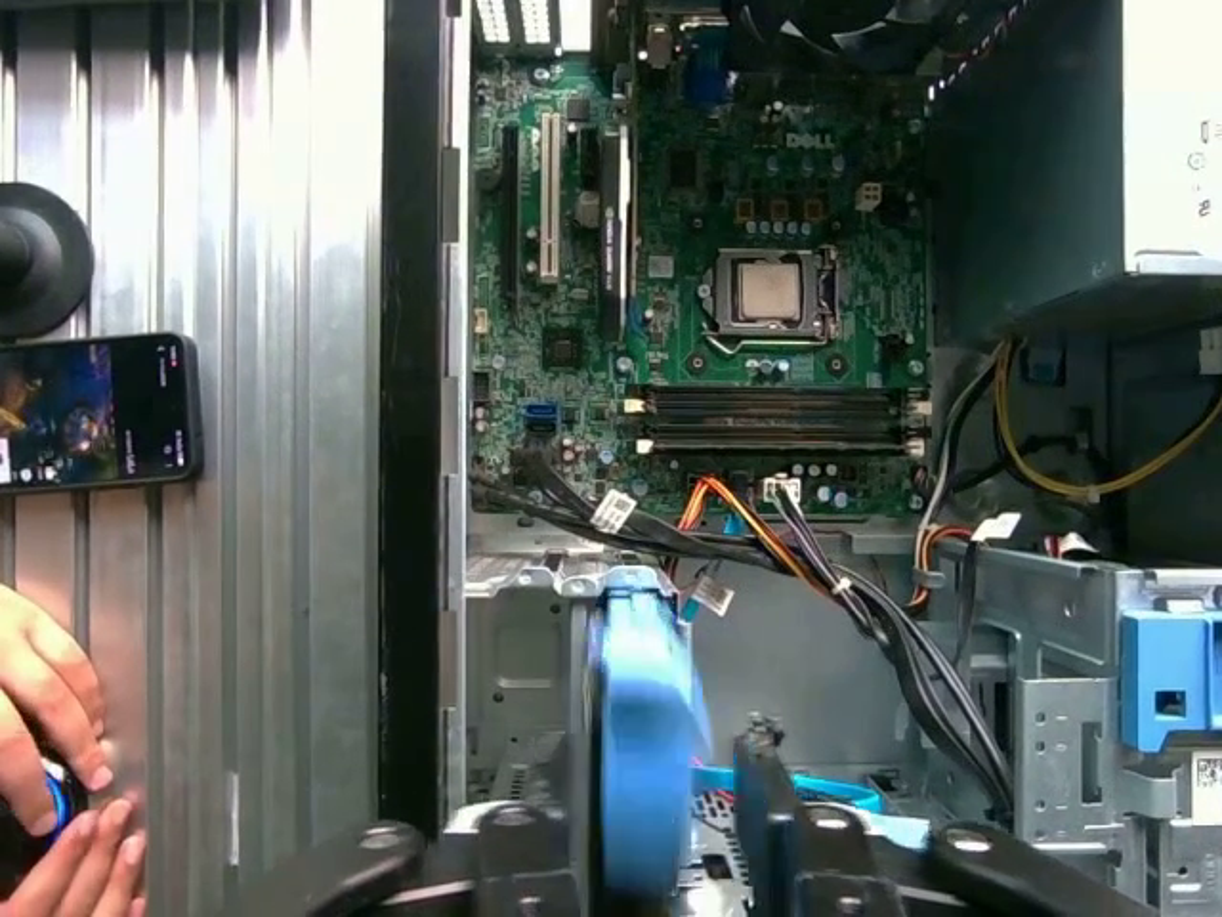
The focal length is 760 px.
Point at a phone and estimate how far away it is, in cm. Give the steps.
Location: (100, 411)
Edge pixels: (93, 339), (103, 486)
Size in the image = sqrt((103 - 93)**2 + (486 - 339)**2) = 147 px
True size ~ 7.8 cm
Distance = focal length * true size / size in the image = 760 * 7.8 / 147 = 40.3 cm
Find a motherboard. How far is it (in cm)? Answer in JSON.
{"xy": [697, 243], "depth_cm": 40.3}
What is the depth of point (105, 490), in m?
0.406
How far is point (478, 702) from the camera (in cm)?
40.7
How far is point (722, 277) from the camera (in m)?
0.400
